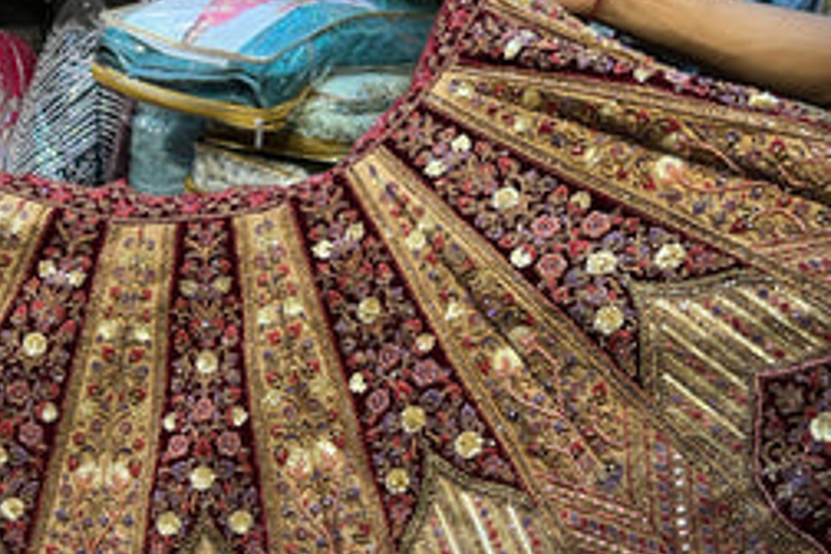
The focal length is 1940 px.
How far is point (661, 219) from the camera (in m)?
1.49
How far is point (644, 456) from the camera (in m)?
1.49
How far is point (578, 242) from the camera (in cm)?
151.0
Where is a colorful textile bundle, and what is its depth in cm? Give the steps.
Pixel: (255, 44)
Endpoints: (97, 64), (430, 24)
Size in the image = √((430 - 97)² + (64 - 24)²) = 335 px
Actual size ≈ 34.1 cm
Depth = focal length × actual size / size in the image = 1940 × 34.1 / 335 = 197.5 cm
